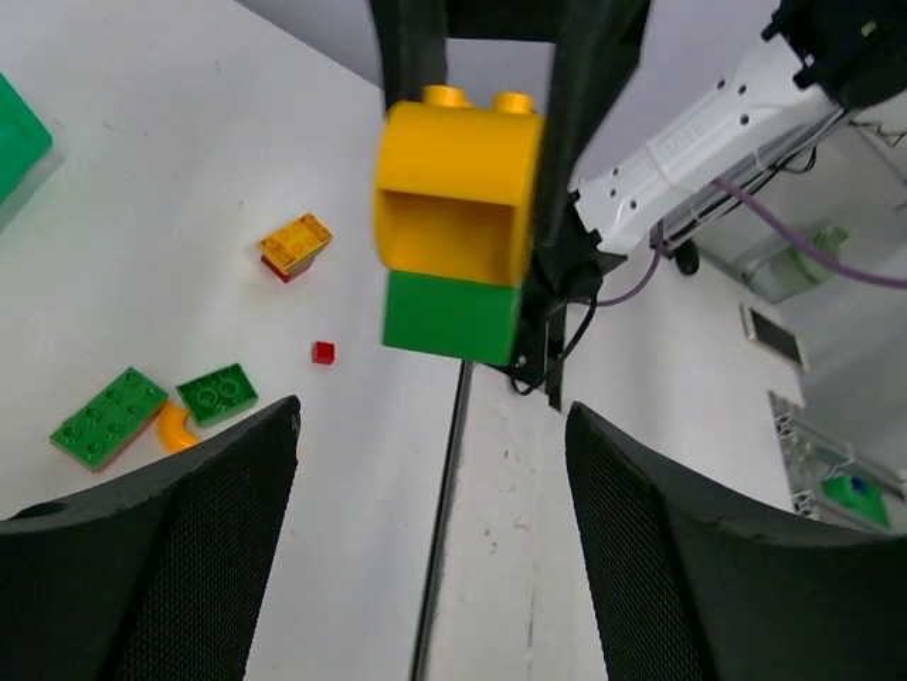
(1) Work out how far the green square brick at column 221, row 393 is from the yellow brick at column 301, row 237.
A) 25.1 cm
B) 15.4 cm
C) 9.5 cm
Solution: B
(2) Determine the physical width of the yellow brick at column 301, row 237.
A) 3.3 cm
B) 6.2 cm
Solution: A
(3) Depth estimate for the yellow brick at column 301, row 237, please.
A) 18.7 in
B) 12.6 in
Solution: A
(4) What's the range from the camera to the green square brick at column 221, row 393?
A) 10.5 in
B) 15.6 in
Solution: B
